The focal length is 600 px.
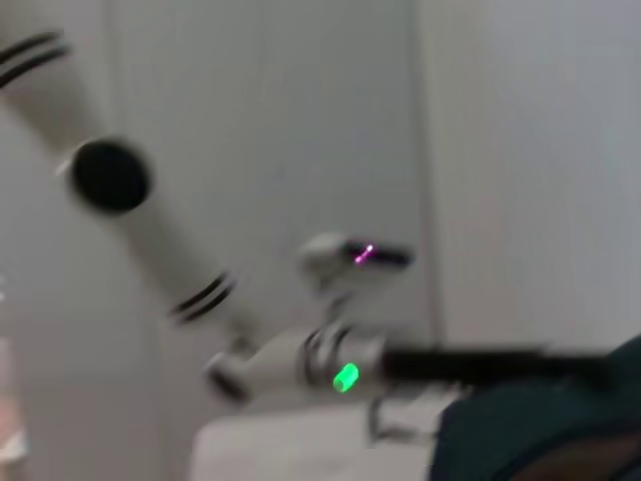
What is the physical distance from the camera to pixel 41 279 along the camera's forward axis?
131.8 centimetres

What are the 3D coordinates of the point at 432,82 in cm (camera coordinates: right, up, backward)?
(21.6, 33.0, -125.4)

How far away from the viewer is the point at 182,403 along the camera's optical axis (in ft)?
4.41

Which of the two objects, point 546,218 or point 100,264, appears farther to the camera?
point 100,264

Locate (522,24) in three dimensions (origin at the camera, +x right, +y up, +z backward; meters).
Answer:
(0.291, 0.326, -0.913)

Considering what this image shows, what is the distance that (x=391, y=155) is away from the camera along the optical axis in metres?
1.37

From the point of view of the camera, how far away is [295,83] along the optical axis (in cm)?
135.6

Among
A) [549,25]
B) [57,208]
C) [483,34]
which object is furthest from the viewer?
[57,208]

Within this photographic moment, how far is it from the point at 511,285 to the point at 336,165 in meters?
0.52

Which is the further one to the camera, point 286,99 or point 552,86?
point 286,99

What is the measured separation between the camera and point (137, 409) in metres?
1.34

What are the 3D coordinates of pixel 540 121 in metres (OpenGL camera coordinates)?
(0.310, 0.176, -0.888)

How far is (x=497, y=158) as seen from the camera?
3.341 feet

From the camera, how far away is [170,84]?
1.34 metres

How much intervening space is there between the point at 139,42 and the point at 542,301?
98.8 centimetres

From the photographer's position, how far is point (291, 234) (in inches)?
54.06

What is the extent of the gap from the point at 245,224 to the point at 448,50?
56.5 cm

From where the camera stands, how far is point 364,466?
0.65 m

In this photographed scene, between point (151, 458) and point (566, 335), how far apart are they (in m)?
0.94

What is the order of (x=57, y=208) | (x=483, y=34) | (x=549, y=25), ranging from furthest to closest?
(x=57, y=208) → (x=483, y=34) → (x=549, y=25)

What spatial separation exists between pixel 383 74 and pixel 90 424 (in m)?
1.01

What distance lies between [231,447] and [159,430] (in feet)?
2.33
